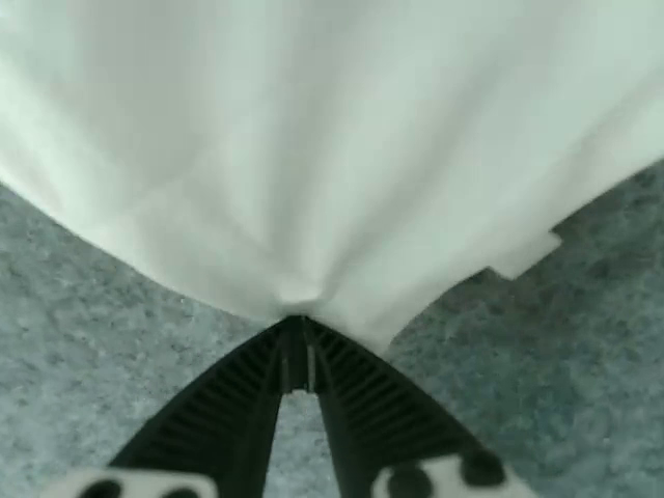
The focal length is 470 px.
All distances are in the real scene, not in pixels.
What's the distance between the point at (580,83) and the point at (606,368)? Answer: 89 mm
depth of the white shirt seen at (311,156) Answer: 130 mm
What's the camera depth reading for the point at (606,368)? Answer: 149 mm
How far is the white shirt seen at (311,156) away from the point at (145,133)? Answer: 45 mm
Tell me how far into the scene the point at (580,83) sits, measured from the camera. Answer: 122 mm
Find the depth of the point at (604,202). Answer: 123 mm
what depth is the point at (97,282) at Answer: 122 mm
